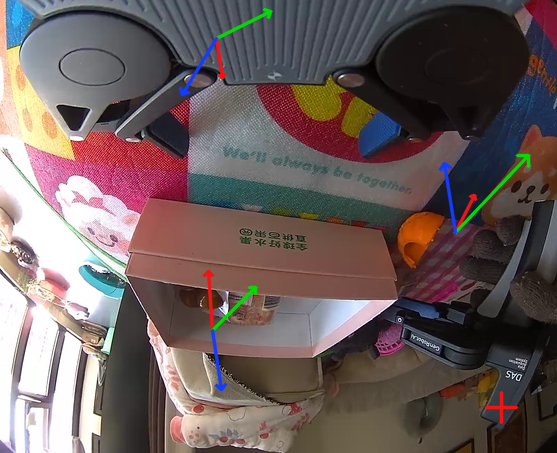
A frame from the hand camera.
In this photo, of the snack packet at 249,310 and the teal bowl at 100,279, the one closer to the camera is the snack packet.
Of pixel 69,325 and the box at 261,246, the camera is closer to the box at 261,246.
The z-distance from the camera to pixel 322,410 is 85 centimetres.
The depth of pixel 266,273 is 17 centimetres.
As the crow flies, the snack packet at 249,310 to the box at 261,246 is 12 centimetres.
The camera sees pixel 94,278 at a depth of 118 centimetres.
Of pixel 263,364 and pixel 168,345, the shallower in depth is pixel 168,345.
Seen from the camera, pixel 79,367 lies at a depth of 224 centimetres.
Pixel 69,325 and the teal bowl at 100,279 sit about 182 centimetres from each other.
